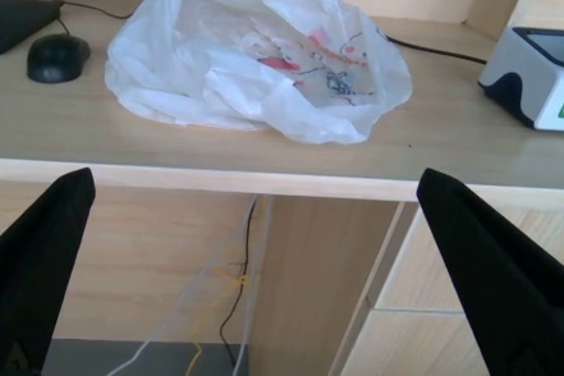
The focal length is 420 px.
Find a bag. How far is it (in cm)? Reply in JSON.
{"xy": [193, 50], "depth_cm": 31.7}
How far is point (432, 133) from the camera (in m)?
0.39
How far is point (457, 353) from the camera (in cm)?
46.3
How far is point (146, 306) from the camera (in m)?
1.17
